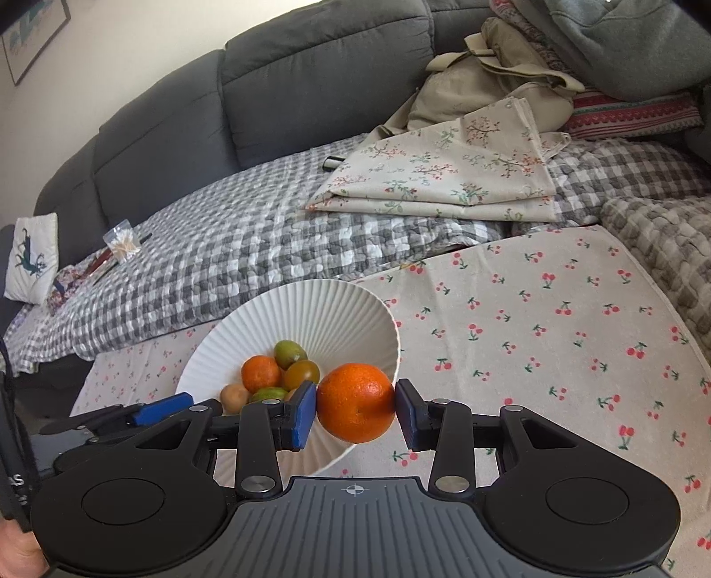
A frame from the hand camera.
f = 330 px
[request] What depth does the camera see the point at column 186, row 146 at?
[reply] ~30.7 in
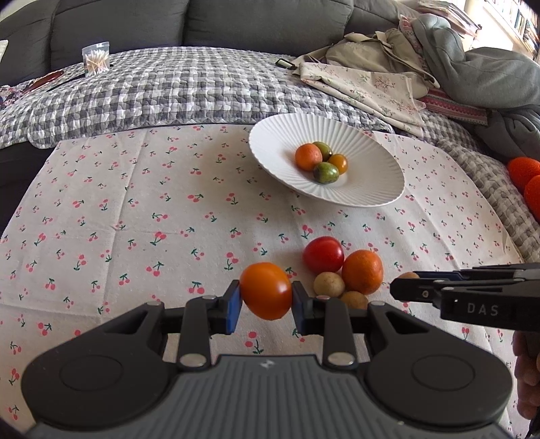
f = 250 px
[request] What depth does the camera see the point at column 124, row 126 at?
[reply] ~13.7 in
